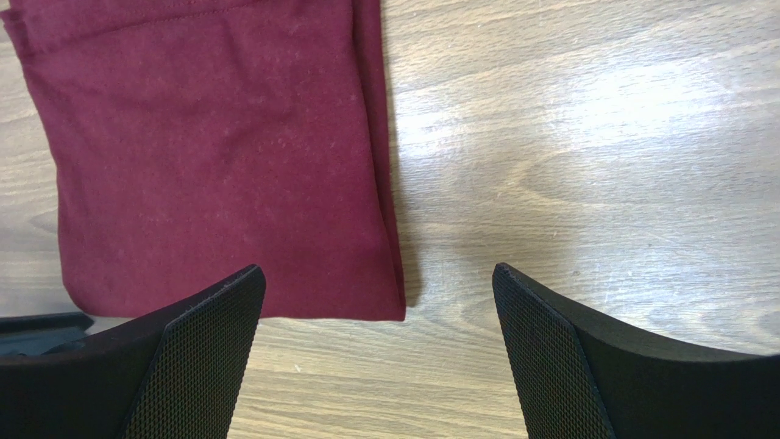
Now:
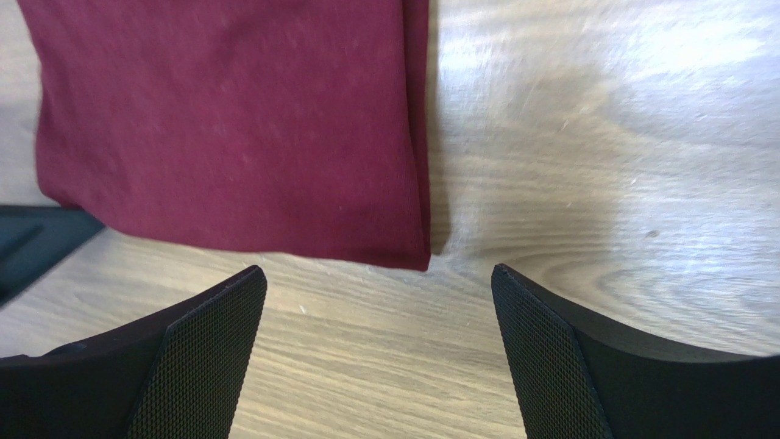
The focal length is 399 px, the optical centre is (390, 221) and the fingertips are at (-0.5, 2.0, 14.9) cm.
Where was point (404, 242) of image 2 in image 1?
[384, 295]
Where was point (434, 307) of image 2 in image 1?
[413, 353]
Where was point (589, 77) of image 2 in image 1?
[511, 160]
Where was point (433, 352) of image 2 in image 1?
[416, 394]
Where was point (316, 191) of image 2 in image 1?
[307, 261]
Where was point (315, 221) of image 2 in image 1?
[307, 286]
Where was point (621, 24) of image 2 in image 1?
[529, 122]
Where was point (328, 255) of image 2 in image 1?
[319, 315]
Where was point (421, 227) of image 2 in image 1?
[396, 284]
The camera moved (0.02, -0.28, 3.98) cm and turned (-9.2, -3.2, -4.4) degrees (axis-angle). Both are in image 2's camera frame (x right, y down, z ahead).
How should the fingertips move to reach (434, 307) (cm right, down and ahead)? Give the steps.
Same point in image 1: (413, 353)
Lens distortion: small
Corrected for the turn = (413, 353) rotated by (9.2, 3.2, 4.4) degrees = (427, 288)
Disparity in y = 288 - 307 = -19 px
Pixels from centre = 288 - 221 = 67 px
Depth = (focal length * move down - pixels from centre * move ahead) / disparity = (399 * (-0.28) - 67 * 3.98) / (-19) = (-111.72 - 266.66) / (-19) = -378.38 / (-19) = 19.9 cm
Right of the camera = (x - centre x) * depth / focal length = (434 - 390) * 19.9 / 399 = 2.2 cm
Down from the camera = (y - centre y) * depth / focal length = (307 - 221) * 19.9 / 399 = 4.3 cm
Offset = (right, down, depth) - fingertips = (2.2, 4.3, 19.9) - (-0.5, 2.0, 14.9) = (2.7, 2.3, 5.0) cm
Between the fingers? no
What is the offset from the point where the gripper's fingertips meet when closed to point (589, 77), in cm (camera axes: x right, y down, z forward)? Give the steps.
Same point in image 1: (511, 160)
Lens distortion: small
Corrected for the turn = (511, 160) rotated by (9.2, 3.2, 4.4) degrees = (548, 101)
Disparity in x = 548 - 589 = -41 px
Pixels from centre = 548 - 390 = 158 px
Depth = (focal length * move right - pixels from centre * move ahead) / disparity = (399 * 0.02 - 158 * 3.98) / (-41) = (7.98 - 628.84) / (-41) = -620.86 / (-41) = 15.1 cm
Right of the camera = (x - centre x) * depth / focal length = (589 - 390) * 15.1 / 399 = 7.5 cm
Down from the camera = (y - centre y) * depth / focal length = (77 - 221) * 15.1 / 399 = -5.4 cm
Offset = (right, down, depth) - fingertips = (7.5, -5.4, 15.1) - (-0.5, 2.0, 14.9) = (8.0, -7.4, 0.2) cm
Between the fingers? no
